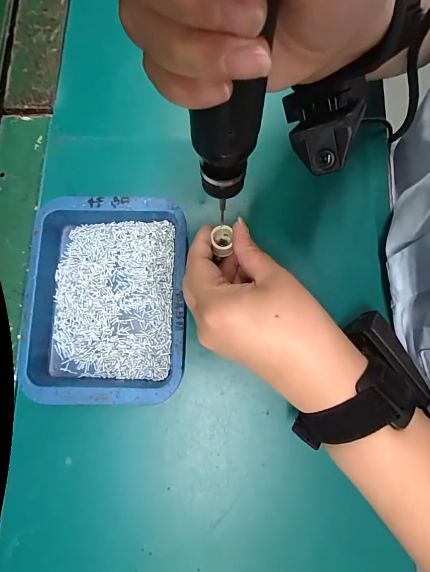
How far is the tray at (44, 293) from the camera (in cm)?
26.6
